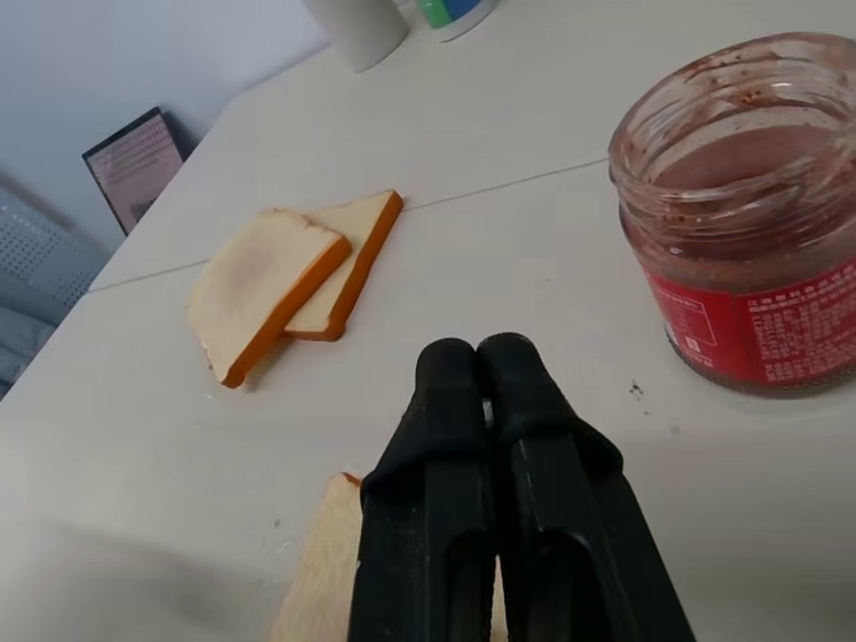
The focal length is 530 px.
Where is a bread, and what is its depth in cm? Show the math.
Location: (250, 288)
Edges: (203, 347), (310, 222)
Span in pixels = sqrt((310 - 203)^2 + (347 - 222)^2) = 165 px
Actual span: about 10.4 cm
Depth = focal length * actual span / span in pixels = 530 * 10.4 / 165 = 33.4 cm
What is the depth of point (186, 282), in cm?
48.1
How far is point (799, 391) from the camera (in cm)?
15.1
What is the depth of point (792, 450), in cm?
14.3
